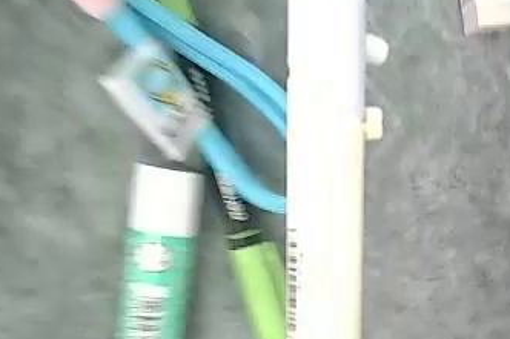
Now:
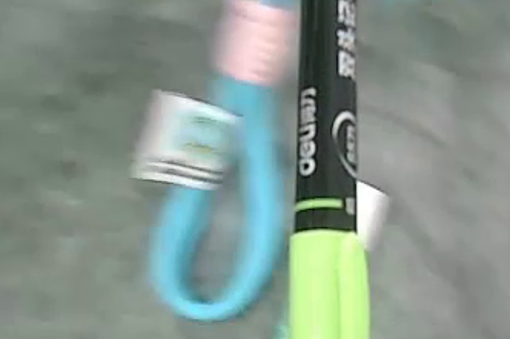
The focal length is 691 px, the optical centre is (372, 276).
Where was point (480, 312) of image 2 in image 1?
hidden
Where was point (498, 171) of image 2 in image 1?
hidden
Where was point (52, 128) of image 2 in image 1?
out of view
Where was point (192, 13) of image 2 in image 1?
out of view
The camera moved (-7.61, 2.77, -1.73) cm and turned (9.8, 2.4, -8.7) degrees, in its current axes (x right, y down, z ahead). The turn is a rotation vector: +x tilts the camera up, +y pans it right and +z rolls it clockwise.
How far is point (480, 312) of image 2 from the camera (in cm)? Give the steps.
Match in image 1: hidden, so can't triangulate
Depth by eye ≈ 27.3 cm
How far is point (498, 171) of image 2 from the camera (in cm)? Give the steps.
Match in image 1: hidden, so can't triangulate
Depth by eye ≈ 27.4 cm
